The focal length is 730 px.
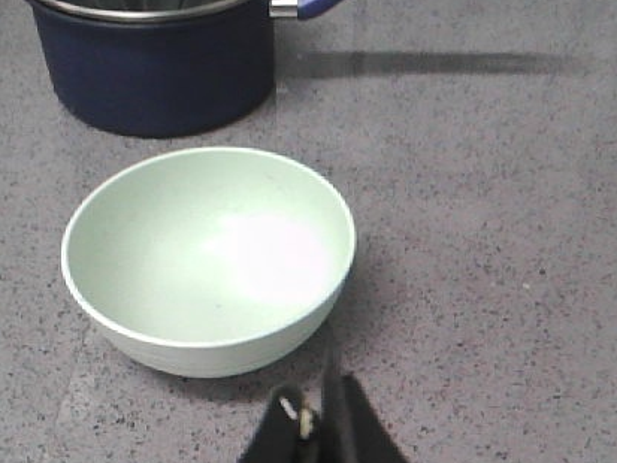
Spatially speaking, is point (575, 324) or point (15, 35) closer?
point (575, 324)

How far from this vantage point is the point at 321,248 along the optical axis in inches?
14.67

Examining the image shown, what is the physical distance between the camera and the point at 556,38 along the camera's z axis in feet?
1.954

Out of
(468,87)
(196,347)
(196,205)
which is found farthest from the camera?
(468,87)

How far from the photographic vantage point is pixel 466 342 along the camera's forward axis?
14.38 inches

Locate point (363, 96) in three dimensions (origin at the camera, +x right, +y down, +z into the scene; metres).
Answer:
(0.040, -0.097, 0.530)

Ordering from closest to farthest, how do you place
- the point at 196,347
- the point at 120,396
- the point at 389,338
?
the point at 196,347
the point at 120,396
the point at 389,338

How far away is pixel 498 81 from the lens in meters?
0.546

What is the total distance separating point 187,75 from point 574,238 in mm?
249

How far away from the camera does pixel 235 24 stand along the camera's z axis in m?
0.449

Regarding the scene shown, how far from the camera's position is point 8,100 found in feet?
1.700

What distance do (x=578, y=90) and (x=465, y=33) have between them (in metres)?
0.109

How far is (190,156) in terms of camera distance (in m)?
0.390

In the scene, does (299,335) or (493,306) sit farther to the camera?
(493,306)

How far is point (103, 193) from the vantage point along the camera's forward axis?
14.38 inches

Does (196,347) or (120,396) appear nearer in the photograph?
(196,347)

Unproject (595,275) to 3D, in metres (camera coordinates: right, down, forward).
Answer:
(0.155, 0.024, 0.401)

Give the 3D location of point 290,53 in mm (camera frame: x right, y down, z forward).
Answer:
(-14, -139, 573)

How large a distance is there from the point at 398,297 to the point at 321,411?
29.0cm

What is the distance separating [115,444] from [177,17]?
0.784 ft

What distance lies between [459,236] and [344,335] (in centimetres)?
9.9

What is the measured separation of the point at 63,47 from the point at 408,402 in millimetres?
297

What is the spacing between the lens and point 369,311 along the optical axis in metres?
0.381
